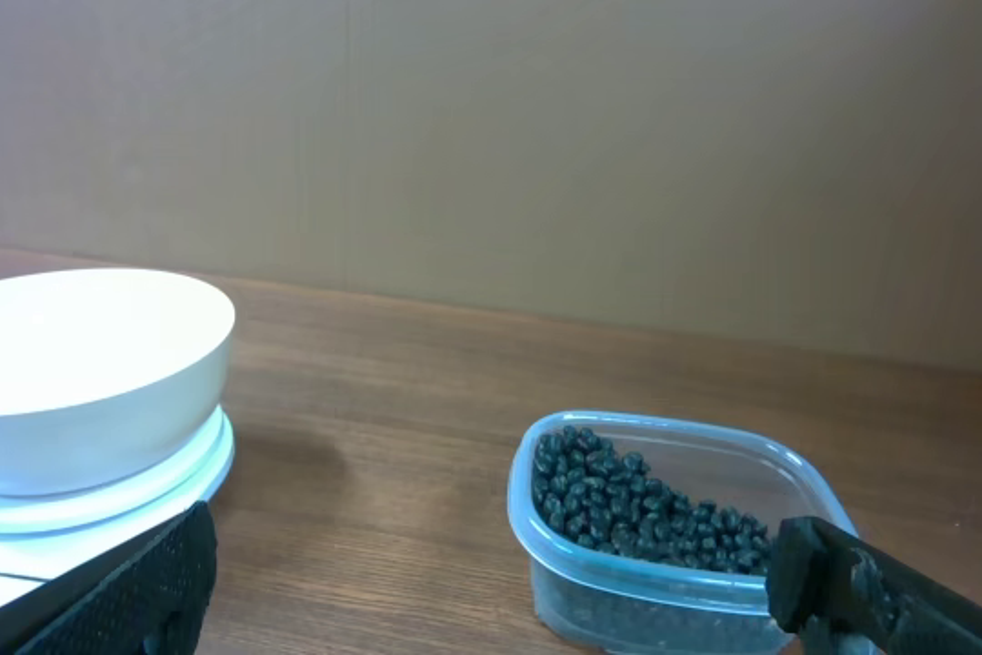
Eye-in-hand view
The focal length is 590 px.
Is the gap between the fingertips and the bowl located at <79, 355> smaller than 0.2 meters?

No

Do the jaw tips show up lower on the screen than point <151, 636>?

No

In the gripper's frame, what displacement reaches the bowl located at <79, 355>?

Left 0.271 meters, down 0.100 meters, forward 0.256 meters

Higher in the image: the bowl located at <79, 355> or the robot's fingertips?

The bowl located at <79, 355>

